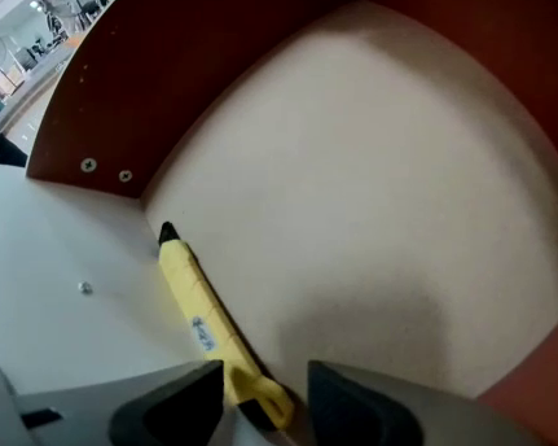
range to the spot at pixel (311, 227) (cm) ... 10.5
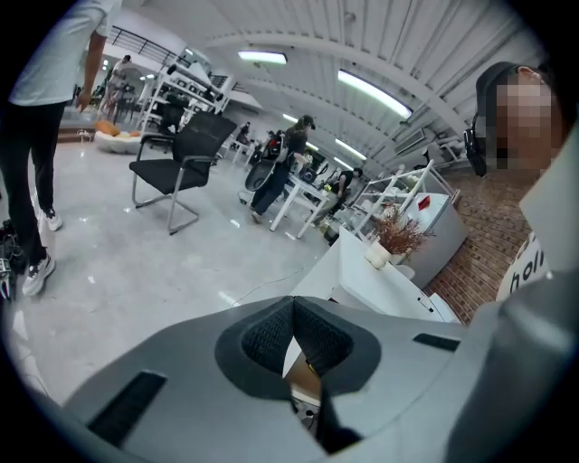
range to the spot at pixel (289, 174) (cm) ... 182.6
